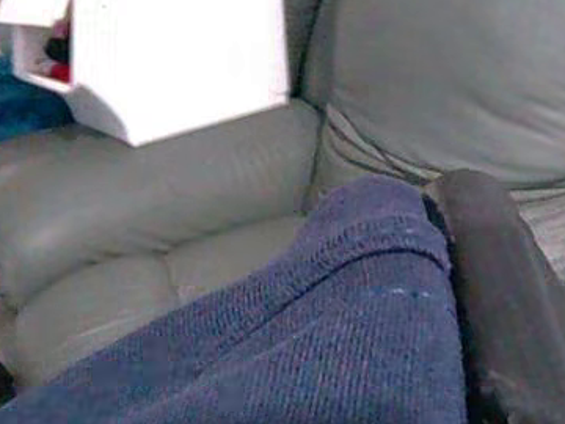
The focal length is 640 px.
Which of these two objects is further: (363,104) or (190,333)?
(363,104)

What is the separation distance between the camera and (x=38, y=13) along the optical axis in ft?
3.079

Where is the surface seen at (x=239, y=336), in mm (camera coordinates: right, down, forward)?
(-5, 14, 77)

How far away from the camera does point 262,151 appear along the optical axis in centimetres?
104.7

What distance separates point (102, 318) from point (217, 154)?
310mm

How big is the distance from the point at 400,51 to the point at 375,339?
0.849m

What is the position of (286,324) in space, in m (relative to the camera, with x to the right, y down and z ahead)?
(0.001, 0.013, 0.074)

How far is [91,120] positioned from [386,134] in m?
0.496

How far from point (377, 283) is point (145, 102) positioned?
963 mm

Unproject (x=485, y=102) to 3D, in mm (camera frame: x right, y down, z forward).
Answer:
(260, -139, 775)

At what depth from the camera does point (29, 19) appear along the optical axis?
97.7 centimetres

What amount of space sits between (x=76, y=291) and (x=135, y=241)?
0.111 meters

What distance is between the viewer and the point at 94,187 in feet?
3.102

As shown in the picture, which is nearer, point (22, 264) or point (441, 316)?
point (441, 316)

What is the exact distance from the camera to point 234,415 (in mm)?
65

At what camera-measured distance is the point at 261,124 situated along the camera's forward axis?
3.526 ft

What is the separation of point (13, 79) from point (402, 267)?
3.981 feet

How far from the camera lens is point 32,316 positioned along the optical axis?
86.6 cm

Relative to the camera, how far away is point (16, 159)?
1.041 m

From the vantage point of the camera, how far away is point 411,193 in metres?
0.092

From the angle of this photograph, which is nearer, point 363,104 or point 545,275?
point 545,275
